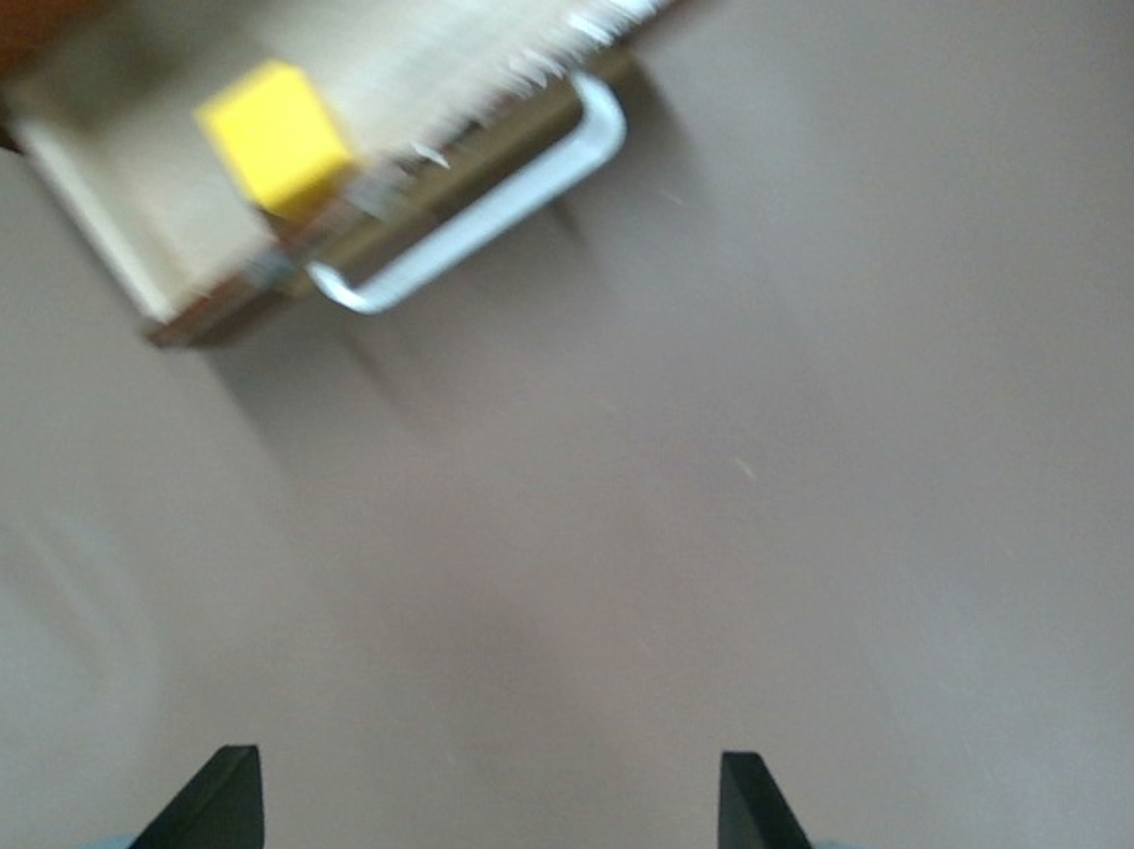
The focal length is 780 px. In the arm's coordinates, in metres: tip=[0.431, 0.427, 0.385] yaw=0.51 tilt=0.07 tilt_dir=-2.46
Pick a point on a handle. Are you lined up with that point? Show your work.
Handle: pixel (596, 140)
Going straight down, the gripper lands at: (567, 498)
Gap right in the picture ~ 0.022 m
Gap up in the picture ~ 0.195 m
Picture right, in the arm's axes = (cos(yaw), sin(yaw)) = (cos(0.51), sin(0.51)) = (0.873, 0.488)
Picture up, in the arm's axes = (-sin(yaw), cos(yaw)) = (-0.488, 0.873)
Move = gap right * picture right + gap up * picture up = 0.022 * (0.873, 0.488) + 0.195 * (-0.488, 0.873) = (-0.076, 0.181) m
Goal = tip + move = (0.431, 0.427) + (-0.076, 0.181) = (0.355, 0.608) m
Distance to move = sqrt((-0.076)**2 + 0.181**2) = 0.196 m
Lined up (within 0.02 m)? 0.196 >= 0.02, so no
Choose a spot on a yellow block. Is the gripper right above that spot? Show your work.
Yellow block: pixel (269, 126)
Going straight down, the gripper lands at: (567, 498)
Gap right in the picture ~ -0.128 m
Gap up in the picture ~ 0.202 m
Picture right, in the arm's axes = (cos(yaw), sin(yaw)) = (cos(0.51), sin(0.51)) = (0.873, 0.488)
Picture up, in the arm's axes = (-sin(yaw), cos(yaw)) = (-0.488, 0.873)
Move = gap right * picture right + gap up * picture up = -0.128 * (0.873, 0.488) + 0.202 * (-0.488, 0.873) = (-0.210, 0.114) m
Goal = tip + move = (0.431, 0.427) + (-0.210, 0.114) = (0.221, 0.541) m
Distance to move = sqrt((-0.210)**2 + 0.114**2) = 0.239 m
Lined up (within 0.02 m)? 0.239 >= 0.02, so no
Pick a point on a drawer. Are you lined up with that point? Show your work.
Drawer: pixel (475, 109)
Going straight down, the gripper lands at: (567, 498)
Gap right in the picture ~ -0.031 m
Gap up in the picture ~ 0.202 m
Picture right, in the arm's axes = (cos(yaw), sin(yaw)) = (cos(0.51), sin(0.51)) = (0.873, 0.488)
Picture up, in the arm's axes = (-sin(yaw), cos(yaw)) = (-0.488, 0.873)
Move = gap right * picture right + gap up * picture up = -0.031 * (0.873, 0.488) + 0.202 * (-0.488, 0.873) = (-0.126, 0.161) m
Goal = tip + move = (0.431, 0.427) + (-0.126, 0.161) = (0.305, 0.588) m
Distance to move = sqrt((-0.126)**2 + 0.161**2) = 0.204 m
Lined up (within 0.02 m)? 0.204 >= 0.02, so no
